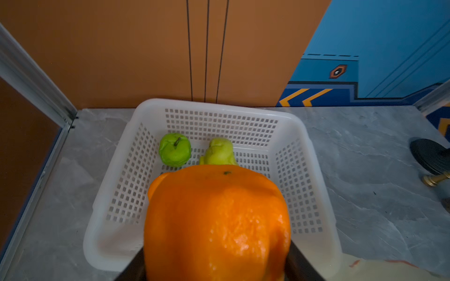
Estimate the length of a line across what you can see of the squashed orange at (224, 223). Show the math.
Actual size ≈ 5.9 cm
Opposite edges: (145, 223), (289, 223)
Apparent size = 289 − 145 = 144 px
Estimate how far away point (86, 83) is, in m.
0.382
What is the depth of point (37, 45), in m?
0.306
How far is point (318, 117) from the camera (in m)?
0.501
